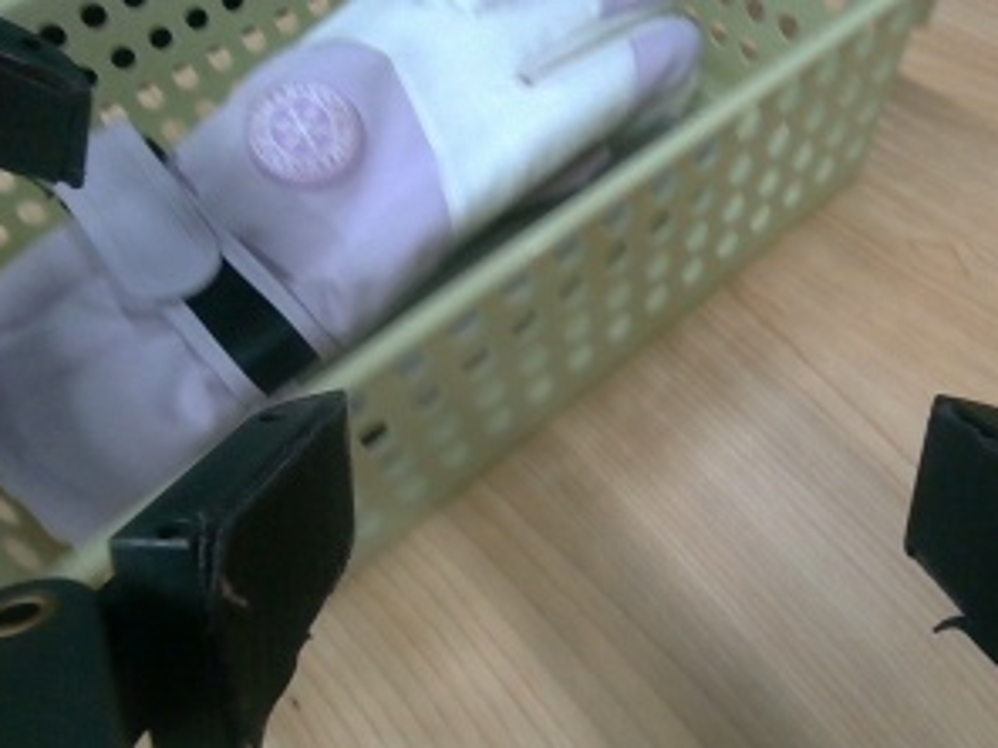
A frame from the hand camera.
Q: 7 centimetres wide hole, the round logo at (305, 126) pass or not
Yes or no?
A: Yes
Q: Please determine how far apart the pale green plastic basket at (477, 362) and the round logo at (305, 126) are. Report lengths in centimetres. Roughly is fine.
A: 9 centimetres
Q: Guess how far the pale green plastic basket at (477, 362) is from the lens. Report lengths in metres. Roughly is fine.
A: 0.17 metres
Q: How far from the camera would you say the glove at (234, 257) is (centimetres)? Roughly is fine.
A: 18 centimetres
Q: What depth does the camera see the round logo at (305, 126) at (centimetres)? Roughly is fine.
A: 20 centimetres
